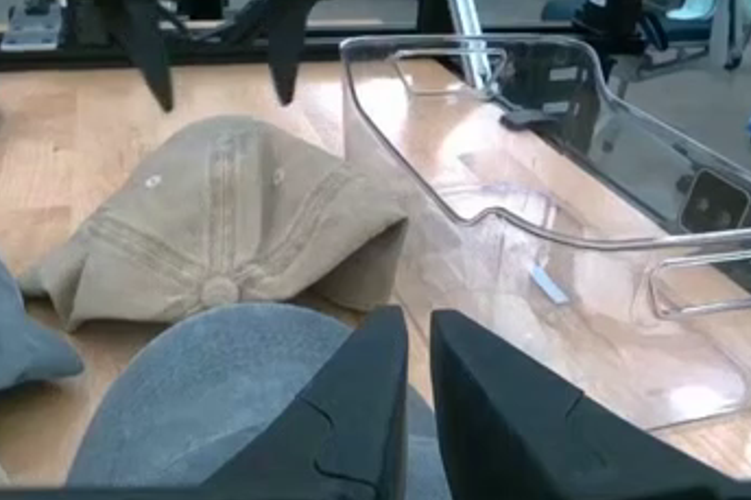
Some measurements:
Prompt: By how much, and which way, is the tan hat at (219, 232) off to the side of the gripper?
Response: That's 7.4 centimeters left.

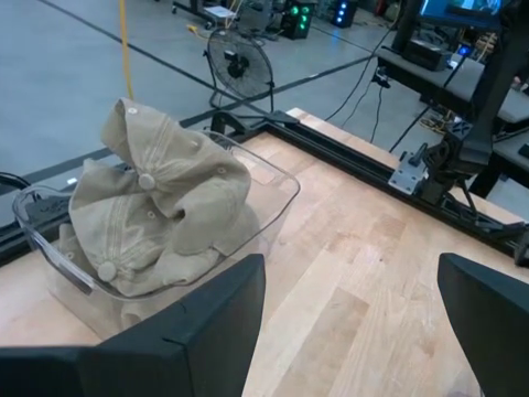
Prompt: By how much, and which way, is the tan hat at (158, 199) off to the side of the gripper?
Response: That's 16.7 centimeters left.

